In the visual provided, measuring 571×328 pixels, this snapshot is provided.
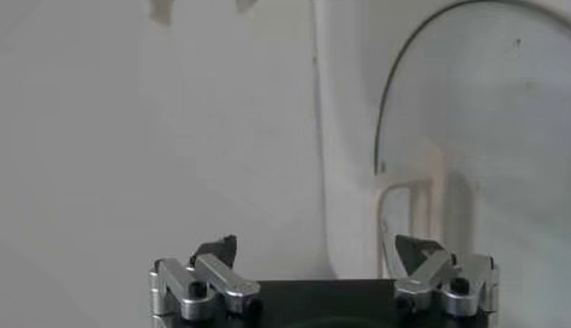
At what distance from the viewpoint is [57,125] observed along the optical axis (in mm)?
546

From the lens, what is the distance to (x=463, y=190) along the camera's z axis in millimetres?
264

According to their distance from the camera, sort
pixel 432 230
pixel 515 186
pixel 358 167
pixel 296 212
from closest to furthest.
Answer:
pixel 515 186 → pixel 432 230 → pixel 358 167 → pixel 296 212

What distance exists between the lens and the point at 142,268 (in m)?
0.610

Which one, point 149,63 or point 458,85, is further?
point 149,63

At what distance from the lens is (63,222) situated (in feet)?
1.890

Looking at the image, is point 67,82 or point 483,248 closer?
point 483,248

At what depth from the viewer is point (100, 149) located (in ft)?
1.848

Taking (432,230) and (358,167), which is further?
(358,167)

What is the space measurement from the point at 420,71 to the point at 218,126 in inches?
13.88

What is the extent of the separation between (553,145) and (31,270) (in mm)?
657

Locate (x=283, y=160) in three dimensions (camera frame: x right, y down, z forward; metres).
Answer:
(-0.003, -0.006, 0.616)

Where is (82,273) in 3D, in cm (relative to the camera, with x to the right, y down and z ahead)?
(-30.1, 16.1, 59.6)

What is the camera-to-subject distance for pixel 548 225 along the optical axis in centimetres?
19.8

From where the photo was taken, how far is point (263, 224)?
2.072ft

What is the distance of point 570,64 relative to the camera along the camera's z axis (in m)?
0.173

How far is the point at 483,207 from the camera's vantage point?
0.245 metres

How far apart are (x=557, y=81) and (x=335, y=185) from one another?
0.392m

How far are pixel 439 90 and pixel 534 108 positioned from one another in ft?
0.285

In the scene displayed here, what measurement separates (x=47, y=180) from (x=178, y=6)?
305mm

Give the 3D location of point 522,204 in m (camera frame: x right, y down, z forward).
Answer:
(0.130, 0.022, 0.213)

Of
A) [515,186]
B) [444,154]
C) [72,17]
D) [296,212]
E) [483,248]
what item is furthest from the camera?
[296,212]

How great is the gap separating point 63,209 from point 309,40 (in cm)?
43.4
